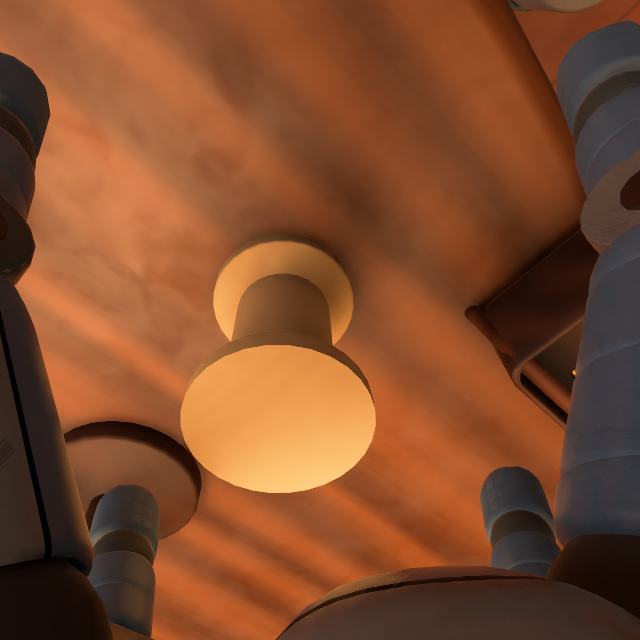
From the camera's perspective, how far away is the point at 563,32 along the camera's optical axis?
0.87m

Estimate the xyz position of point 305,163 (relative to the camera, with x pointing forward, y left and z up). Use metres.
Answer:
(0.229, 0.006, 0.066)

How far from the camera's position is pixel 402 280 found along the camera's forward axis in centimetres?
25.9

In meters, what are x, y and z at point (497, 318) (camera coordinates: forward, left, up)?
(0.246, -0.080, 0.001)

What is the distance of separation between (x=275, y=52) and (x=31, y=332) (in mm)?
173

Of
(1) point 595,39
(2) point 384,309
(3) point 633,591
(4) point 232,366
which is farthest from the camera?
(2) point 384,309

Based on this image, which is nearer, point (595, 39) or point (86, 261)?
point (595, 39)

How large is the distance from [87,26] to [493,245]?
18.8 cm

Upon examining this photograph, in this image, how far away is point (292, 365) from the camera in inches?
6.77

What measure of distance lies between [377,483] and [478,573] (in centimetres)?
30.5

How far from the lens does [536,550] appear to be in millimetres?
150

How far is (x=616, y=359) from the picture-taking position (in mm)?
60

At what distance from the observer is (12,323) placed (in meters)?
0.07

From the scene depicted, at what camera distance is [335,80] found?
213mm

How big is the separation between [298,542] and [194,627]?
122 mm

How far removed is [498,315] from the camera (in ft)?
0.81

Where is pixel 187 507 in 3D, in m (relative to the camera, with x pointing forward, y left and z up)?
(0.315, 0.077, -0.109)

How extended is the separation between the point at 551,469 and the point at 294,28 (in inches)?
10.99

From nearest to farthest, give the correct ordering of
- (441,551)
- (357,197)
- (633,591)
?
(633,591) < (357,197) < (441,551)

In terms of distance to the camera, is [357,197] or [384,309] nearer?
[357,197]

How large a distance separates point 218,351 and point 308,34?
4.88 inches

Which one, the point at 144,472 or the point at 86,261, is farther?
the point at 144,472

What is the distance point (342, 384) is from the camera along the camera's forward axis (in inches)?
6.95
